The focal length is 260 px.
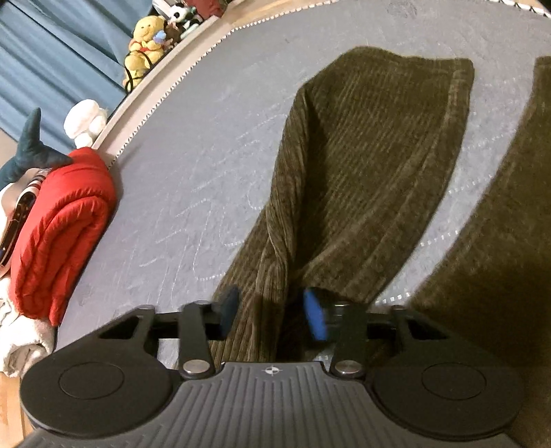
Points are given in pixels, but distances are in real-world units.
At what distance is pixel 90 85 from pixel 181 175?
1697mm

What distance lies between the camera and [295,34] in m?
0.440

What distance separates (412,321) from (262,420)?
0.201 feet

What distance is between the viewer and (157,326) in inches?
3.13

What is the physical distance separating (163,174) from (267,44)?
0.399m

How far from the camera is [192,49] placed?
3.157 ft

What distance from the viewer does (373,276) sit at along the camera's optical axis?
12.7cm

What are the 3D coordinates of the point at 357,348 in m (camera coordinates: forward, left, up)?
(0.064, -0.023, -0.032)

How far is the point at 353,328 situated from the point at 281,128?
0.240 m

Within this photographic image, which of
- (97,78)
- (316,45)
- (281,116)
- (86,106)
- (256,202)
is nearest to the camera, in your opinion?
(256,202)

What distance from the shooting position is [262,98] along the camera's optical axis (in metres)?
0.338

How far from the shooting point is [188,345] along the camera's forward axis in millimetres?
66

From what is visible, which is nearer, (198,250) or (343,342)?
(343,342)

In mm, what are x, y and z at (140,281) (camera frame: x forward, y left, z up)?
(291, 173, -63)

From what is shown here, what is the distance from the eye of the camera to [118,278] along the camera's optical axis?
13.40 inches

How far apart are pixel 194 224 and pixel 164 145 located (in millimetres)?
340

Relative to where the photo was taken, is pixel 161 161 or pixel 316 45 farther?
pixel 161 161

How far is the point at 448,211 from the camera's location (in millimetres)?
130

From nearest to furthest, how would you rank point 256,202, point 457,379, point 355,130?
point 457,379
point 355,130
point 256,202

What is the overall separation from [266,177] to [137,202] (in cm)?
32.3

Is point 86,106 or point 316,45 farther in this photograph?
point 86,106

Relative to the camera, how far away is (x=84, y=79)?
3.802 feet

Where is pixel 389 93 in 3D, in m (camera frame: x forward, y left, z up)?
(0.174, -0.092, 0.113)
